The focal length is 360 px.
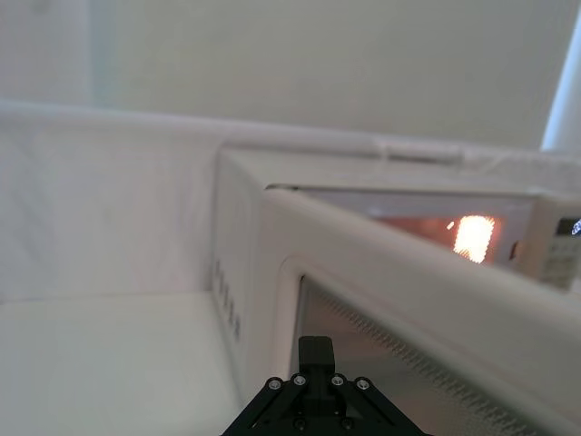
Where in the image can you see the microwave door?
(408,337)

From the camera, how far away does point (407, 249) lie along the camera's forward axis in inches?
7.87

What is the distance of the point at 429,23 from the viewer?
0.745 m

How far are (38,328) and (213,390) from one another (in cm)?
26.7

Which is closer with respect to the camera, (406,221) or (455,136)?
(406,221)

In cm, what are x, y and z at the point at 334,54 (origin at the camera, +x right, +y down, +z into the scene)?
(7.9, -31.7, 69.2)

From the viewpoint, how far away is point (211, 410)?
15.62 inches

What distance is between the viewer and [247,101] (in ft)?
2.170

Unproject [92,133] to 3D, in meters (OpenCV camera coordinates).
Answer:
(-0.286, -0.121, 0.507)

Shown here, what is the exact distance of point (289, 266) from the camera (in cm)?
28.3

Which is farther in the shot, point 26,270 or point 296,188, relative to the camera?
point 26,270

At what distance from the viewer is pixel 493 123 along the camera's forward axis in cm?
89.1

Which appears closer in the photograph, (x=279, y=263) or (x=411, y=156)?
(x=279, y=263)

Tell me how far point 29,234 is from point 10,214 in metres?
0.037

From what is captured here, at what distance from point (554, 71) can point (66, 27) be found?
1.084m

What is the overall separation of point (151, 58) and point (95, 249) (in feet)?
1.062

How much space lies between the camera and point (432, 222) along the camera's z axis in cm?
36.6

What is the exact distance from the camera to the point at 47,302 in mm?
548
